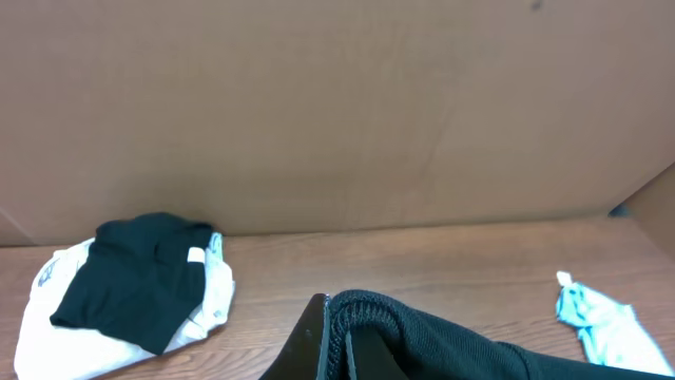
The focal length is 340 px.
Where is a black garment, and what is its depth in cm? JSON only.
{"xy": [134, 293], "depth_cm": 55.1}
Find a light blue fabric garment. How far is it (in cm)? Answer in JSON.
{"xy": [619, 346], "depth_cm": 66.5}
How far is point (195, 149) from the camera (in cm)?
56.1
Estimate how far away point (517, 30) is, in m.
0.476
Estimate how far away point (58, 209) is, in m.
0.635
